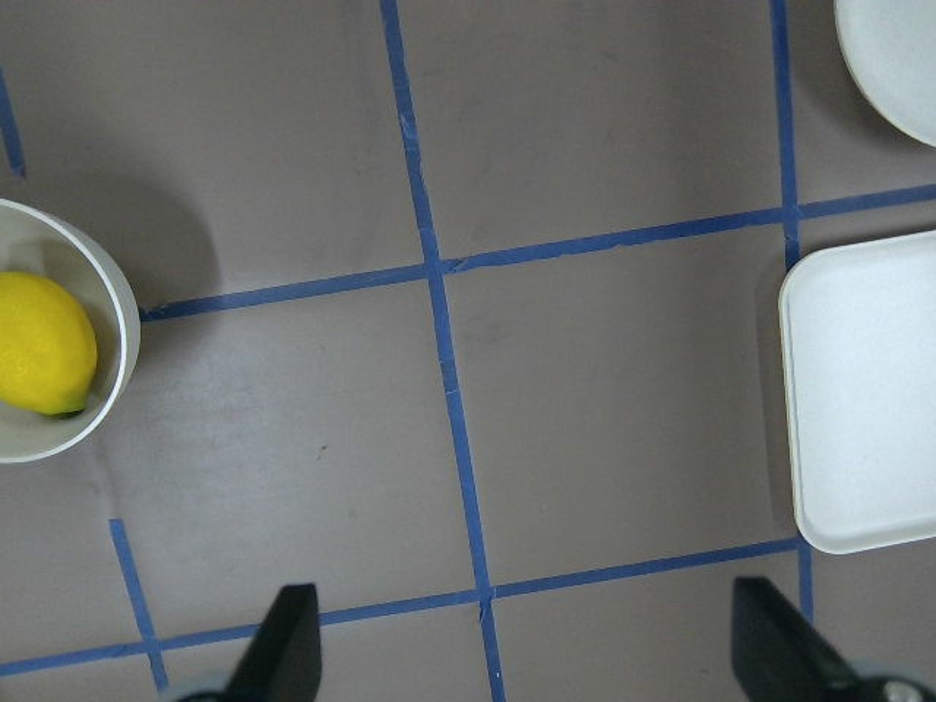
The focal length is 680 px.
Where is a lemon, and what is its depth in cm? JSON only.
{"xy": [47, 335], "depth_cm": 39.7}
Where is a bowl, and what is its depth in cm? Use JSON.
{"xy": [44, 244], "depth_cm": 43.4}
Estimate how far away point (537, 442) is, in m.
0.473
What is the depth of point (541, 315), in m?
0.454
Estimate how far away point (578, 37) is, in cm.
41.7
